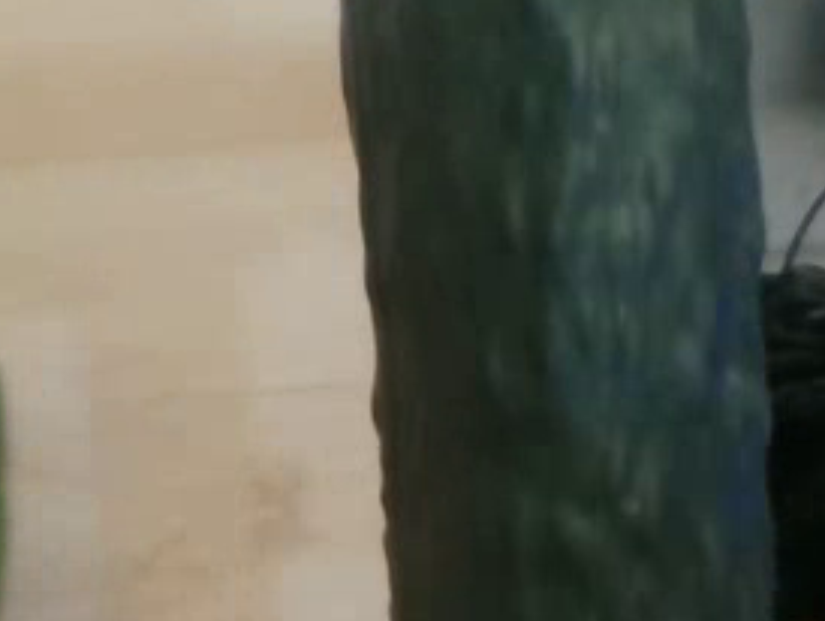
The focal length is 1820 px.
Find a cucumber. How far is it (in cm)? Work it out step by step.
Position in the image: (546, 40)
Edges: (381, 435), (765, 404)
Apparent span = √((765 − 381)² + (435 − 404)²) = 385 px
Real span ≈ 3.1 cm
Depth = focal length × real span ÷ apparent span = 1820 × 3.1 ÷ 385 = 14.7 cm
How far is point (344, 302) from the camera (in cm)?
40.6
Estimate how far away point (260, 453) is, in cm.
39.8
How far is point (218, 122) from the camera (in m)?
0.412
